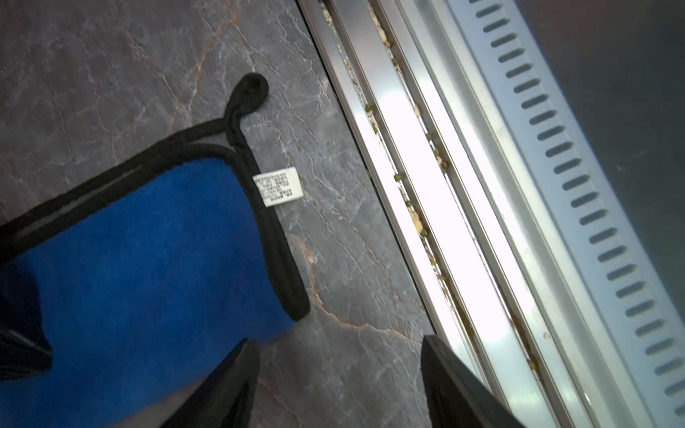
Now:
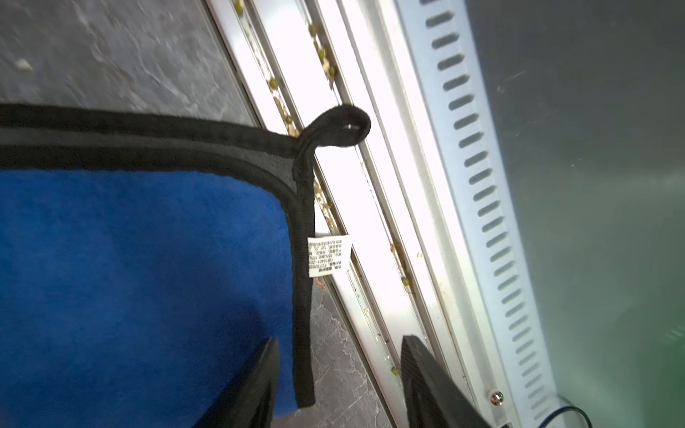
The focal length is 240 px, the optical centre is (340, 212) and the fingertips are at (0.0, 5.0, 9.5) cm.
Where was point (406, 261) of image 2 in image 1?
[530, 340]
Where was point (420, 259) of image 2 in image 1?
[548, 340]
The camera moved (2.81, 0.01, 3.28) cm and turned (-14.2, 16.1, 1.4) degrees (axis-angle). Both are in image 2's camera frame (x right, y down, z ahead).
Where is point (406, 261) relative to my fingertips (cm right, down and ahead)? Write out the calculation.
In image 1: (530, 340)
Lens distortion: small
Corrected for the turn = (530, 340) rotated by (14.2, -16.1, -1.4) degrees = (430, 256)
Disparity in x = 430 − 406 = 24 px
Pixels from centre = 430 − 340 = 90 px
Depth = (focal length × move right − pixels from centre × move ahead) / disparity = (240 × 2.81 − 90 × 3.28) / 24 = (674.4 − 295.2) / 24 = 379.2 / 24 = 15.8 cm
Right of the camera ≈ 4.4 cm
Down from the camera ≈ 3.0 cm
From the fingertips = (right, down, depth) − fingertips = (4.4, 3.0, 15.8) − (0.0, 5.0, 9.5) = (4.4, -2.0, 6.3) cm
Between the fingers? no
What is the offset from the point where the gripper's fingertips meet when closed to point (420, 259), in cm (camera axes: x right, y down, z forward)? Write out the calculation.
In image 1: (548, 340)
Lens distortion: small
Corrected for the turn = (548, 340) rotated by (14.2, -16.1, -1.4) degrees = (442, 254)
Disparity in x = 442 − 420 = 22 px
Pixels from centre = 442 − 340 = 102 px
Depth = (focal length × move right − pixels from centre × move ahead) / disparity = (240 × 2.81 − 102 × 3.28) / 22 = (674.4 − 334.56) / 22 = 339.84 / 22 = 15.4 cm
Right of the camera ≈ 5.1 cm
Down from the camera ≈ 2.8 cm
From the fingertips = (right, down, depth) − fingertips = (5.1, 2.8, 15.4) − (0.0, 5.0, 9.5) = (5.1, -2.2, 5.9) cm
Between the fingers? no
